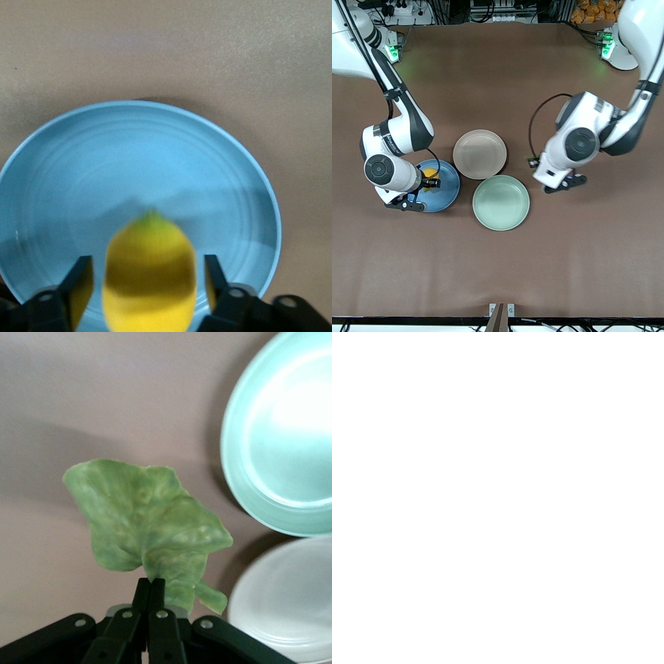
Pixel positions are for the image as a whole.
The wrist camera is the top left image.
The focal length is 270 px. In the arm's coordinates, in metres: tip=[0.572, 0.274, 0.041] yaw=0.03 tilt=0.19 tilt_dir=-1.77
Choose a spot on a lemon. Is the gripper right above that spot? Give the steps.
Lemon: pixel (150, 276)
Where the gripper would land: (148, 264)
Error right in the picture ≈ 0.003 m
Error up in the picture ≈ 0.009 m (as if seen from straight overhead; perspective puts the point's pixel below the landing spot)
Picture right, in the arm's axes = (cos(yaw), sin(yaw)) = (cos(0.03), sin(0.03)) = (1.000, 0.030)
Picture up, in the arm's axes = (-sin(yaw), cos(yaw)) = (-0.030, 1.000)
Move = error right × picture right + error up × picture up = 0.003 × (1.000, 0.030) + 0.009 × (-0.030, 1.000) = (0.003, 0.009) m
Goal = tip + move = (0.572, 0.274) + (0.003, 0.009) = (0.575, 0.283) m
Length of the move = √(0.003² + 0.009²) = 0.009 m
Lined up (within 0.02 m)? 0.009 < 0.02, so yes
